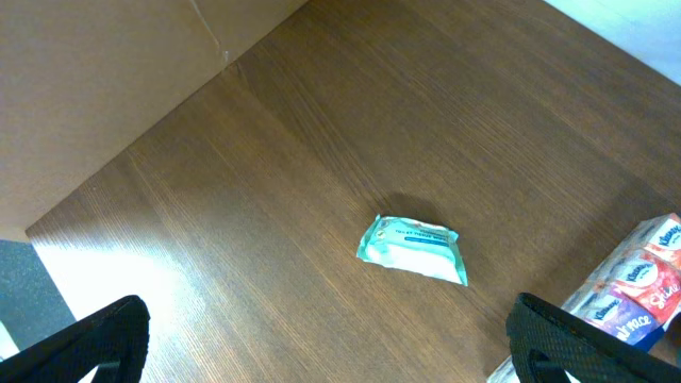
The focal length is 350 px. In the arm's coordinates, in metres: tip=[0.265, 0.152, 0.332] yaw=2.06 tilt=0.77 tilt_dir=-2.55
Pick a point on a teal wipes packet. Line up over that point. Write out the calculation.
Teal wipes packet: at (410, 245)
Spot straight below the gripper: (365, 306)
Error right in the picture ≈ 0.051 m
Error up in the picture ≈ 0.067 m
Picture right, in the arm's axes = (cos(yaw), sin(yaw)) = (cos(2.06), sin(2.06)) = (-0.470, 0.883)
Picture up, in the arm's axes = (-sin(yaw), cos(yaw)) = (-0.883, -0.470)
Move = error right * picture right + error up * picture up = 0.051 * (-0.470, 0.883) + 0.067 * (-0.883, -0.470) = (-0.083, 0.014) m
Target = tip + move = (0.265, 0.152) + (-0.083, 0.014) = (0.182, 0.166) m
Distance to move = sqrt((-0.083)^2 + 0.014^2) = 0.084 m
Already lined up (within 0.02 m)? 0.084 >= 0.02, so no
